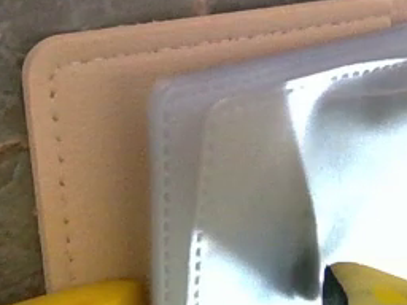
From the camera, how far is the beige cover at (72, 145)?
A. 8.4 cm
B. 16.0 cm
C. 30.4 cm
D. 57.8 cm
A
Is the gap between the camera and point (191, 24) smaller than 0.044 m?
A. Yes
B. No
B
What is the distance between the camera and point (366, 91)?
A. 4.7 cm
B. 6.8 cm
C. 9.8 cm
C
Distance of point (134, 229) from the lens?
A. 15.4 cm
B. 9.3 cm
B
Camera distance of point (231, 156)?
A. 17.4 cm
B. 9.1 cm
B
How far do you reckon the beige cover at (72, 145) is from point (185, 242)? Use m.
0.022 m
